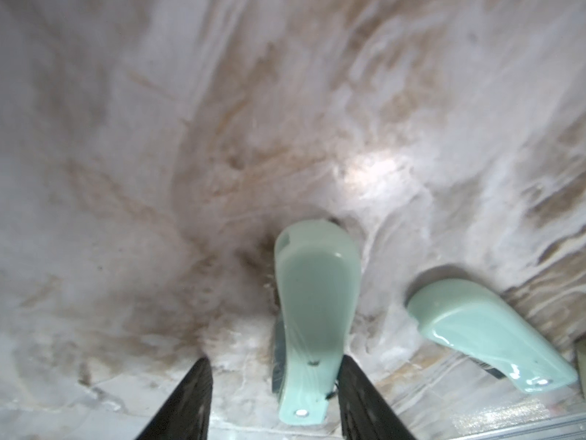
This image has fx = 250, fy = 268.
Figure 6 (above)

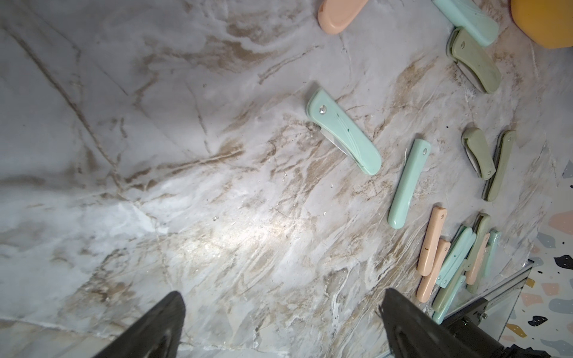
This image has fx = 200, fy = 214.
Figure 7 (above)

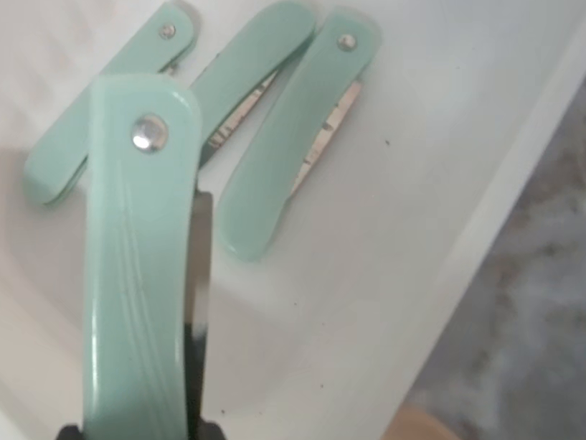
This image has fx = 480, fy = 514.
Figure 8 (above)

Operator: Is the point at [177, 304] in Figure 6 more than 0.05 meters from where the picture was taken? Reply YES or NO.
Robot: YES
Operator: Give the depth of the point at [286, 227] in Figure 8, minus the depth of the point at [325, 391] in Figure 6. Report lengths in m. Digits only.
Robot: 0.096
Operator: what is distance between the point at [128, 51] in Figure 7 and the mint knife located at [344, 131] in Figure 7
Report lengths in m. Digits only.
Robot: 0.152
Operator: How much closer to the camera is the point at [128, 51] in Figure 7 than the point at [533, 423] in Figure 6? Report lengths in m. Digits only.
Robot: 0.056
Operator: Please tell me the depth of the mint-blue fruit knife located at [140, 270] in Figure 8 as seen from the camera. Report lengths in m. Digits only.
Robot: 0.089
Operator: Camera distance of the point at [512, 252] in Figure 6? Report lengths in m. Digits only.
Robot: 0.079
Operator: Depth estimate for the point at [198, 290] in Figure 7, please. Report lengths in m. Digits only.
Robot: 0.170
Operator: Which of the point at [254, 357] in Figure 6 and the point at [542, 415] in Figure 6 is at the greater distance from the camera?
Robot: point at [542, 415] in Figure 6
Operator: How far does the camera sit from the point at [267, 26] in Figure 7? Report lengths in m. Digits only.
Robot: 0.134
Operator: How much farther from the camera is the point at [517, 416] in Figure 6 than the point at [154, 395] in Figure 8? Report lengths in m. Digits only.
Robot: 0.068
